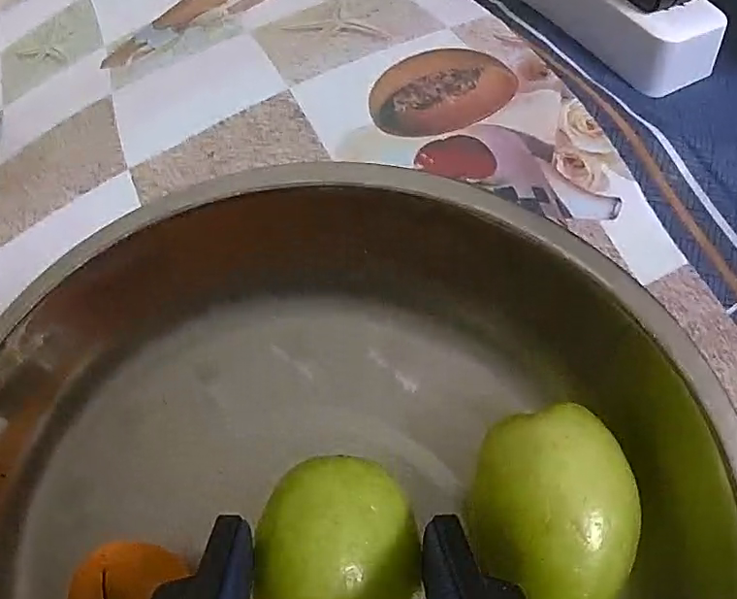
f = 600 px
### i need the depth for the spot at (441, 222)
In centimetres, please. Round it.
Roughly 16 cm.

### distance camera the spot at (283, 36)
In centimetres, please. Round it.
Roughly 23 cm.

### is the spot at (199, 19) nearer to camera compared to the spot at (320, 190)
Nope.

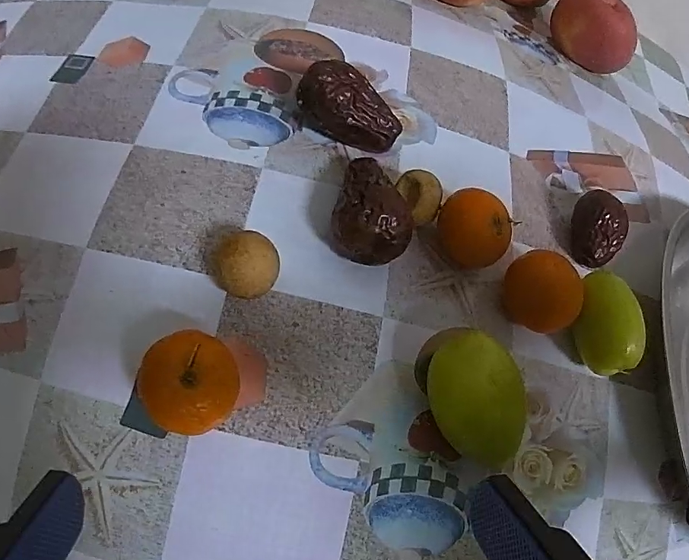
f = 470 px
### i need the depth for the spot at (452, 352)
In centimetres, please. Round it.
Roughly 17 cm.

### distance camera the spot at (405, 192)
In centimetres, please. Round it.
Roughly 21 cm.

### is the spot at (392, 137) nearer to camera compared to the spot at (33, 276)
Nope.

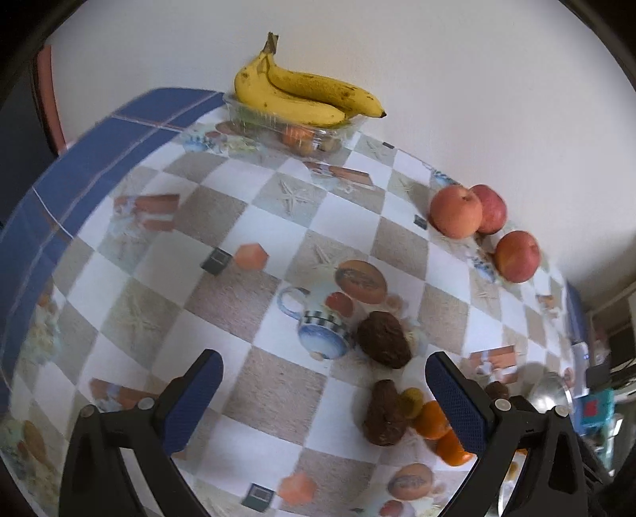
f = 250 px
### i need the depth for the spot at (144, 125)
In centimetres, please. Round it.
Roughly 27 cm.

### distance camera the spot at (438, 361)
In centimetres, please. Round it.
Roughly 10 cm.

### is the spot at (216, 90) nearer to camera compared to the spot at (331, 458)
Nope.

